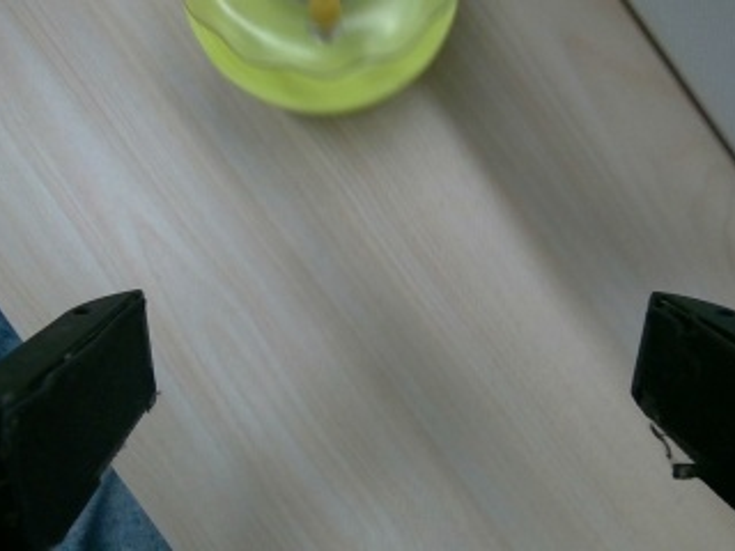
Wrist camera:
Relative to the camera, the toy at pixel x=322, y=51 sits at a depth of 0.18 meters.
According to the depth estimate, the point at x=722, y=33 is 0.18 meters from the camera.
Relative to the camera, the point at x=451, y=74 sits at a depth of 0.19 meters.
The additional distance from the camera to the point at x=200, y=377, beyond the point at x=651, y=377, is 0.10 meters.
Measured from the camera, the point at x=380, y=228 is 0.19 meters away.
